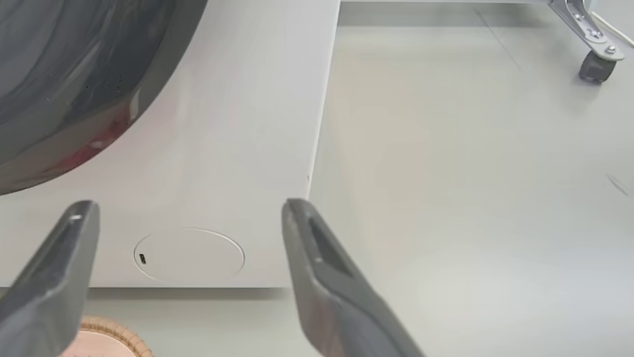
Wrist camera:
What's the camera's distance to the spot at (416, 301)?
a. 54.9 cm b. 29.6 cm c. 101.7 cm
a. 54.9 cm
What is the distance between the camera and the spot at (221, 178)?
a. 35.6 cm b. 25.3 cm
a. 35.6 cm
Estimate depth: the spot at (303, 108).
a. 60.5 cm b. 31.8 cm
b. 31.8 cm
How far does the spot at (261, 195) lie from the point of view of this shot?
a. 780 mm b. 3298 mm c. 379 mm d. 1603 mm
c. 379 mm
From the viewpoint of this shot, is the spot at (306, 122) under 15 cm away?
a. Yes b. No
b. No
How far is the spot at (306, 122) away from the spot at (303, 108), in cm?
1.3 cm
